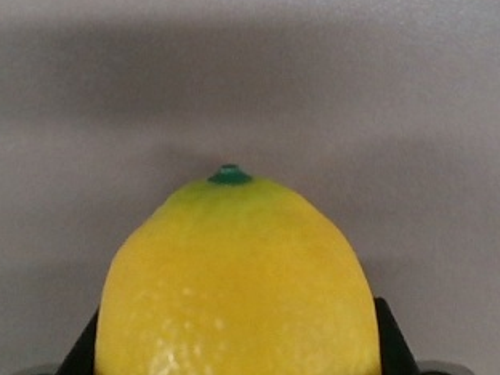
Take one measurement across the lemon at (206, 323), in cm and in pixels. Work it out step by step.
True size ≈ 5.4 cm
Edges: (98, 323), (375, 323)
Size in pixels = 375 − 98 = 277 px
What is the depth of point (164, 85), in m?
0.173
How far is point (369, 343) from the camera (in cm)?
11.9
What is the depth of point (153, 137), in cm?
17.5
